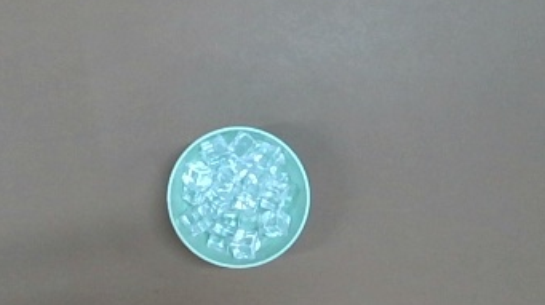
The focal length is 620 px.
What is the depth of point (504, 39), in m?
0.614
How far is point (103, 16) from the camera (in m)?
0.620
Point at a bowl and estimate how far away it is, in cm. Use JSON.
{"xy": [184, 221], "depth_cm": 59.5}
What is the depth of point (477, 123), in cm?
62.1
